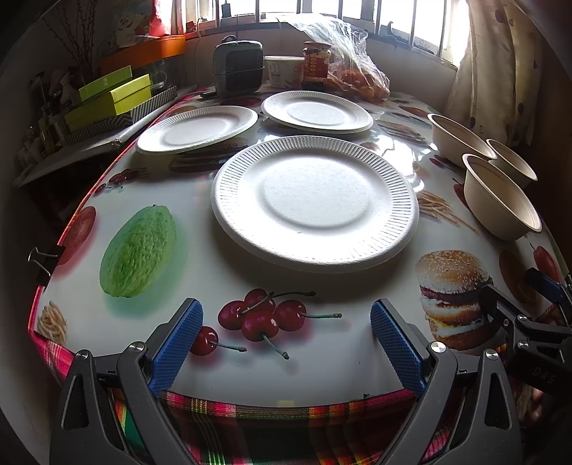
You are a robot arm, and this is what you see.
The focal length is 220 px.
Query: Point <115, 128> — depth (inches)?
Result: 14.1
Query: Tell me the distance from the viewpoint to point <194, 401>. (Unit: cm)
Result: 8.3
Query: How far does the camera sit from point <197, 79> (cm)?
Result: 59.6
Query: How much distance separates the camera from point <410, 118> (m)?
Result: 0.375
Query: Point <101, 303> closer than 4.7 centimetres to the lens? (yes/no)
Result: no
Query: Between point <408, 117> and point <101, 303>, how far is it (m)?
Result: 0.593
